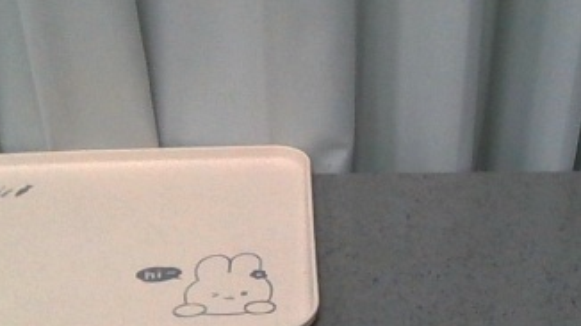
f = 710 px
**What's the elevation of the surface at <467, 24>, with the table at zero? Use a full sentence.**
Relative to the table, the height of the surface at <467, 24> is 13.0cm.

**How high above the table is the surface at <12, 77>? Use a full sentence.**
Relative to the table, the height of the surface at <12, 77> is 8.6cm.

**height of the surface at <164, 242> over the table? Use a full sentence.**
The surface at <164, 242> is 0.0cm above the table.

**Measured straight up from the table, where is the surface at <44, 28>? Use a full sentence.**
The surface at <44, 28> is 13.4cm above the table.

